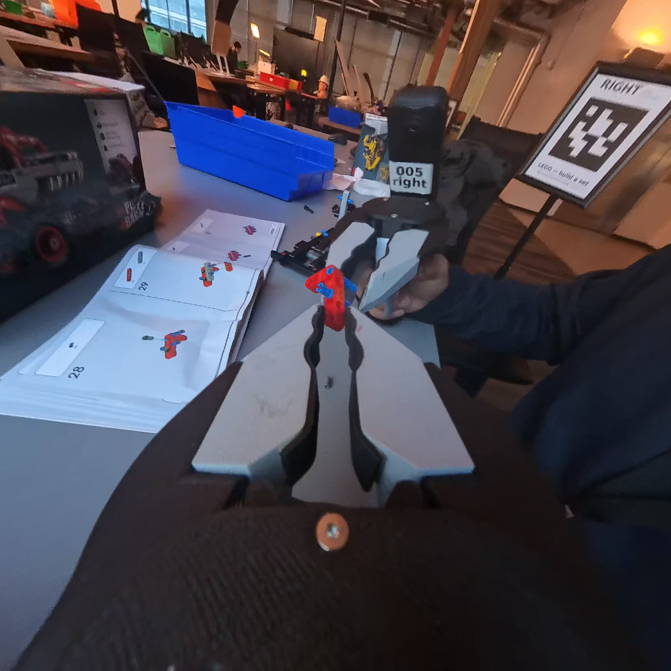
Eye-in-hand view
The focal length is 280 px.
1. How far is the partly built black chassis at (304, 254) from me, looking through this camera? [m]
0.386 meters.
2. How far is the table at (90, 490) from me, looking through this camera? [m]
0.153 meters.
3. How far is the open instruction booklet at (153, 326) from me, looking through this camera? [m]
0.236 meters.
